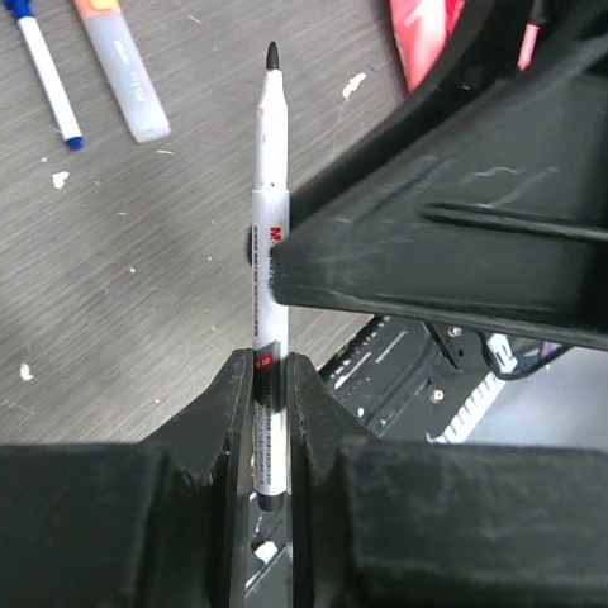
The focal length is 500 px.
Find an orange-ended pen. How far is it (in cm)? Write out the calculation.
Location: (108, 31)
Edges: (106, 74), (141, 59)
Apparent size = sqrt((141 - 106)^2 + (74 - 59)^2) = 38 px
True size ≈ 2.2 cm
Distance from the camera = focal length * true size / apparent size = 500 * 2.2 / 38 = 28.9 cm
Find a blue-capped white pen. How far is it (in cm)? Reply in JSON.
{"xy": [51, 76], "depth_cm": 26.8}
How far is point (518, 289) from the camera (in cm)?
11.6
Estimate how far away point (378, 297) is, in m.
0.110
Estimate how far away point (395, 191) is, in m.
0.105
